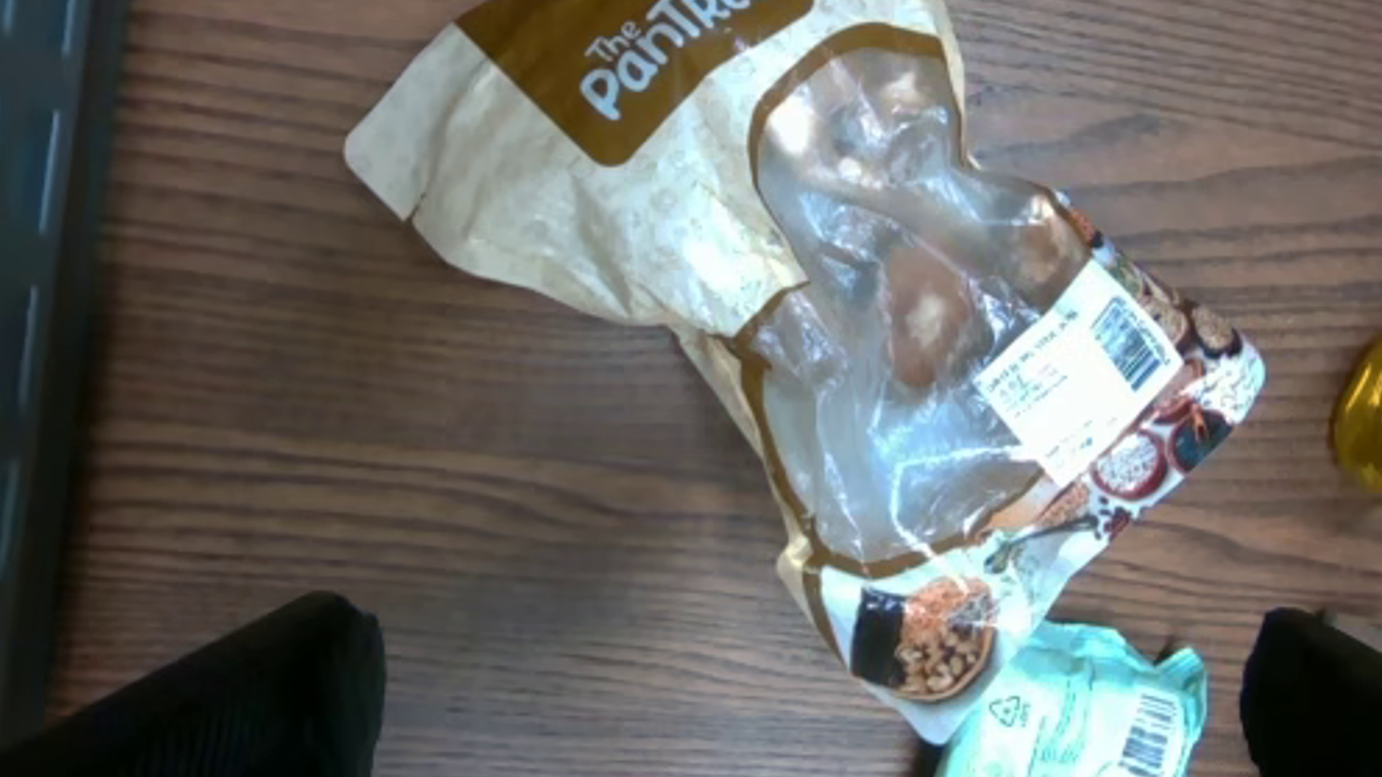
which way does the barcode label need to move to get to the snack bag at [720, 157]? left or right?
left
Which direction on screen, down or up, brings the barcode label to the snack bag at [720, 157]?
up
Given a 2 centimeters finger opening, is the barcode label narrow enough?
no
